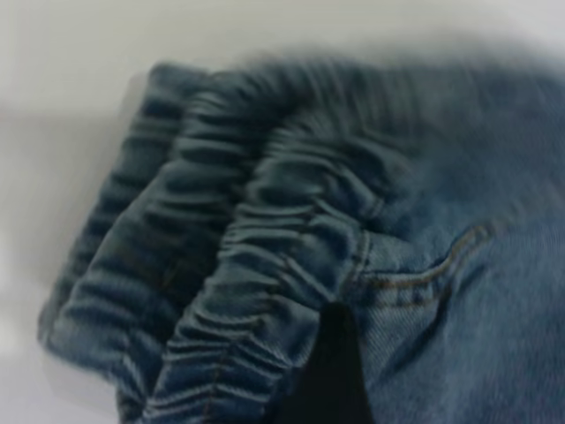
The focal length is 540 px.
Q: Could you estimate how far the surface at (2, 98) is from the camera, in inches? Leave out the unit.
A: 9.6
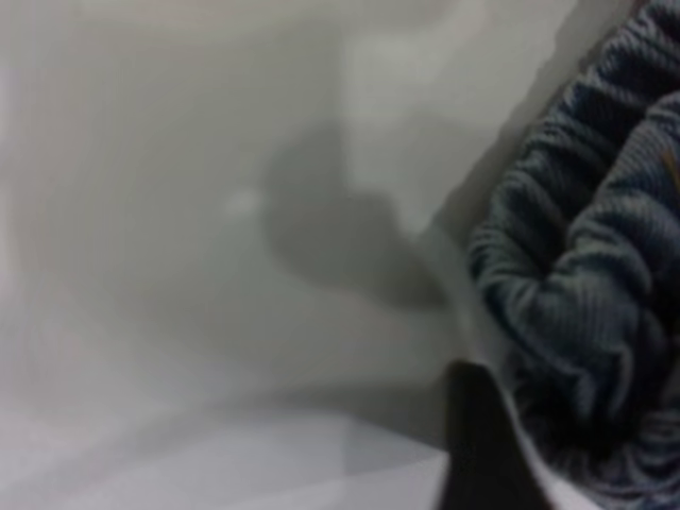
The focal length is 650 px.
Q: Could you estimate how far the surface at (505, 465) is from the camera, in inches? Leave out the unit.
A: 3.6
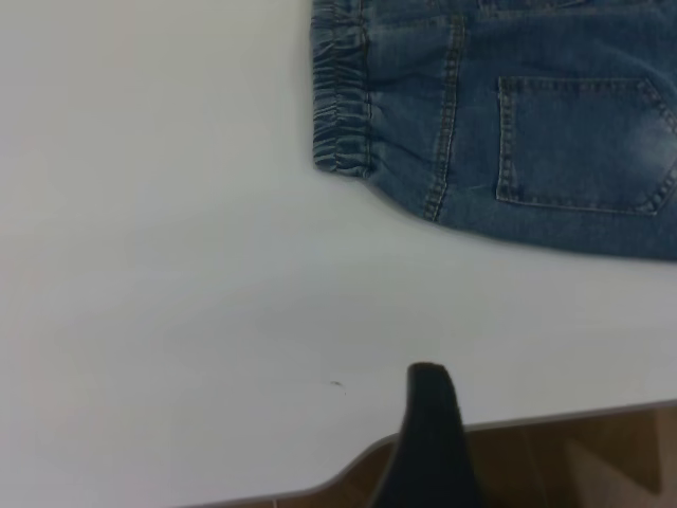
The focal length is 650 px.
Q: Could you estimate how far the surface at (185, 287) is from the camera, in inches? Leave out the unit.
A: 16.4
